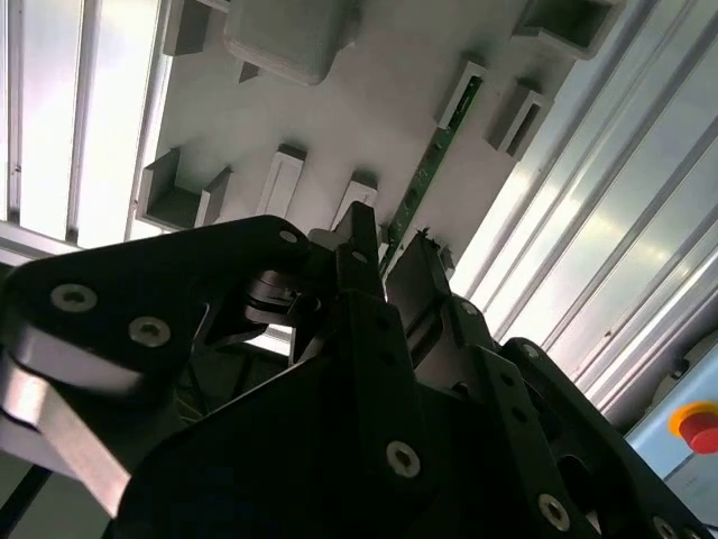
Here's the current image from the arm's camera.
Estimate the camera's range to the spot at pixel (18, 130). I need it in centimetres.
Approximately 27.8 cm
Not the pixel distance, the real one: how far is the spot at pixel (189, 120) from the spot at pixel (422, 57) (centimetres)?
Approximately 14.0 cm
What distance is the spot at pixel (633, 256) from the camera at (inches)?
Approximately 12.0 in
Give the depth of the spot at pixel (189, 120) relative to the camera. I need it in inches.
Approximately 10.4 in
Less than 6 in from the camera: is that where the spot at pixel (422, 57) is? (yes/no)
No
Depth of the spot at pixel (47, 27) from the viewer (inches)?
Approximately 9.7 in
